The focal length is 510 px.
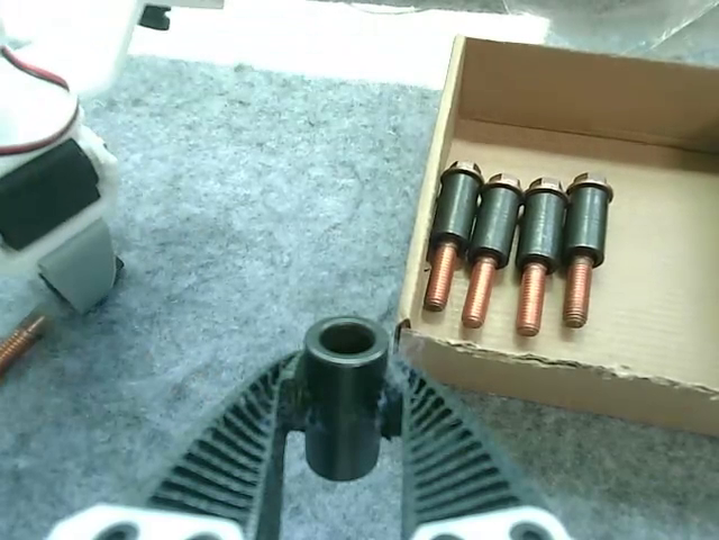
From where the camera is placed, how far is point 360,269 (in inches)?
9.09

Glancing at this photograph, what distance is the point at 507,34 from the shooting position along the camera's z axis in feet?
1.044

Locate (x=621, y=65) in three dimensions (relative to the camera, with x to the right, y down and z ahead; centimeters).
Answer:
(11.5, -9.4, 23.4)

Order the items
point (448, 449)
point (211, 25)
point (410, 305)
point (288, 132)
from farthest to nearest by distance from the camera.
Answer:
point (211, 25), point (288, 132), point (410, 305), point (448, 449)

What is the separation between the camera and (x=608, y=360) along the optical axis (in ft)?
0.680

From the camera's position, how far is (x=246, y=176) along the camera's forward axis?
0.850ft

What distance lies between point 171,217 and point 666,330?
0.229m

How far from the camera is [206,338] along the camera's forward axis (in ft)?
0.702

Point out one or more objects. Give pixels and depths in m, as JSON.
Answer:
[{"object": "cardboard box", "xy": [539, 365], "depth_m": 0.160}, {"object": "black sleeve", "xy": [345, 396], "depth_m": 0.112}]

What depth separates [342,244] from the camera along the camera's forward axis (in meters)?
0.237

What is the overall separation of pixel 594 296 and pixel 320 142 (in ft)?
0.512

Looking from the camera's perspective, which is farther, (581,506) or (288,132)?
(288,132)

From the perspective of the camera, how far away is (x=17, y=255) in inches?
6.00

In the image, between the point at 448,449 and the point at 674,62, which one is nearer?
the point at 448,449

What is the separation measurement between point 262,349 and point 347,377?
110 millimetres

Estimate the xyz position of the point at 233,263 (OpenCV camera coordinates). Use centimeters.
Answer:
(-6.4, -0.3, 23.3)

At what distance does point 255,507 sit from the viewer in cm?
8.1

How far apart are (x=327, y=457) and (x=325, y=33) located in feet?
0.912
